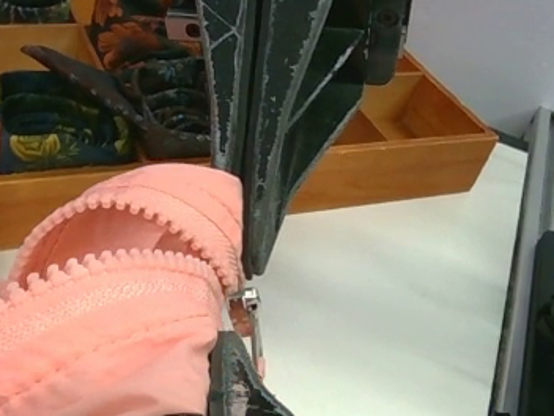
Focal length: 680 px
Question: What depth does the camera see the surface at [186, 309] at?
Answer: 12.1 centimeters

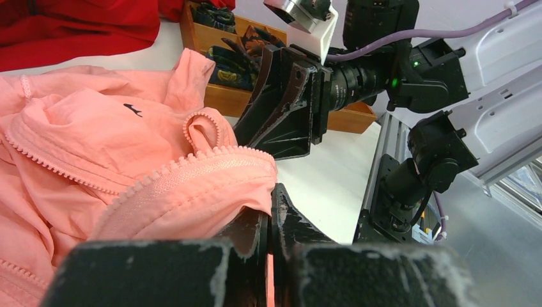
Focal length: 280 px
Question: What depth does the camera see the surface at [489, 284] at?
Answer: 42.8 centimeters

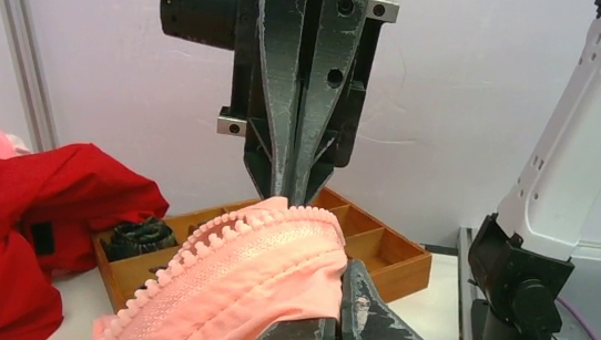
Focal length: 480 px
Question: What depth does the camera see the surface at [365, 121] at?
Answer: 72.9 centimeters

